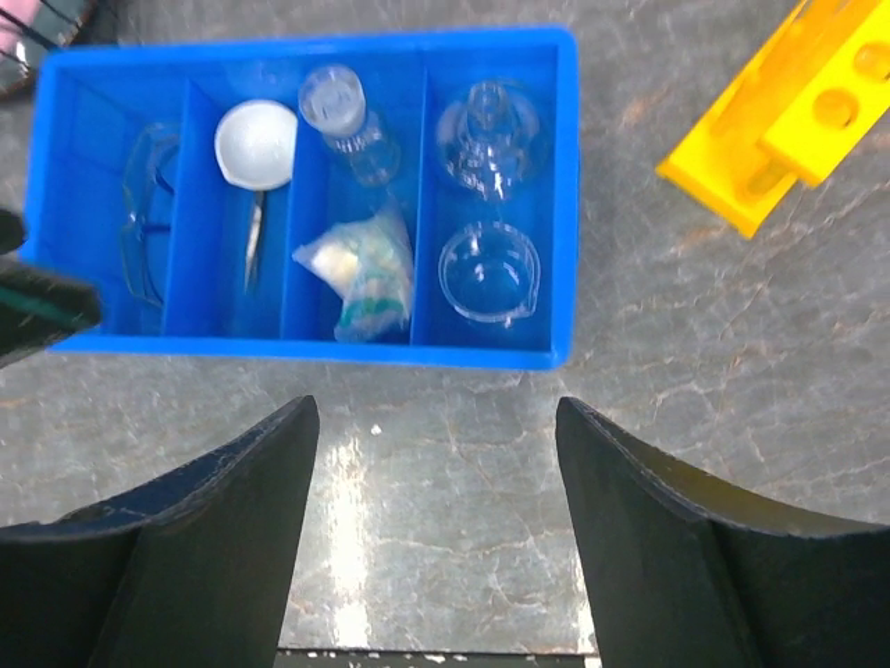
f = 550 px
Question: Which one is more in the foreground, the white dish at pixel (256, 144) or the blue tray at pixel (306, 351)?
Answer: The blue tray, it seems.

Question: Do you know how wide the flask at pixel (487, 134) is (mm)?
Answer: Around 67 mm across.

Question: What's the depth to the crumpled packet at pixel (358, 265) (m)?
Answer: The camera is 0.350 m from the crumpled packet at pixel (358, 265).

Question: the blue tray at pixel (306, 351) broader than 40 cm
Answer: no

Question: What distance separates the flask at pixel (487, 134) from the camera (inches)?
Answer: Its depth is about 12.7 in.

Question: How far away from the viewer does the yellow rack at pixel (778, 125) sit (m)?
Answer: Somewhere near 0.280 m.

